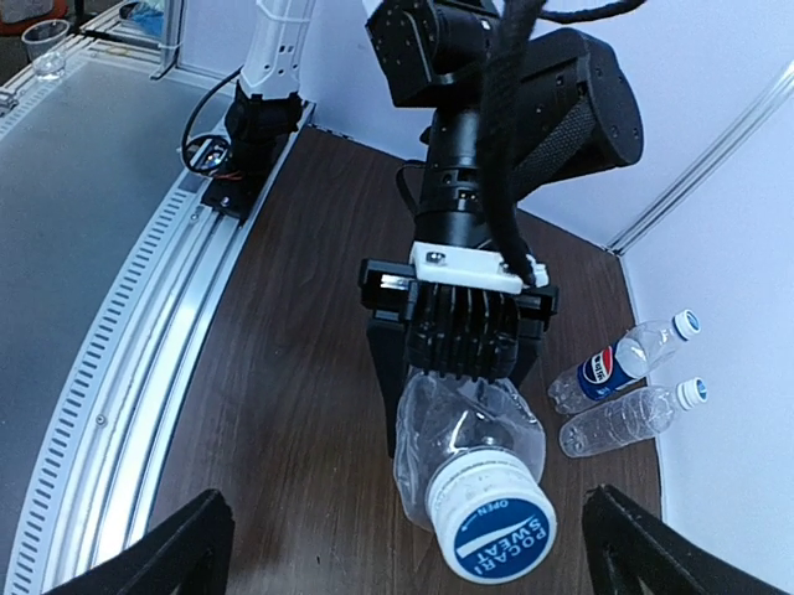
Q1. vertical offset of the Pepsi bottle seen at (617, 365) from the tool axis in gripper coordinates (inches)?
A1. down: 6.7

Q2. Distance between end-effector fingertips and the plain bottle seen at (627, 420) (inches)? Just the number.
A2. 17.2

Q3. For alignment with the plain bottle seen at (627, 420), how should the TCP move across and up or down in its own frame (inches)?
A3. right: 10.2, then down: 8.7

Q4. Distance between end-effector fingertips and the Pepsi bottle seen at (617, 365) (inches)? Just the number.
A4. 17.3

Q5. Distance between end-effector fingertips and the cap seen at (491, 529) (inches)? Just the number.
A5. 0.8

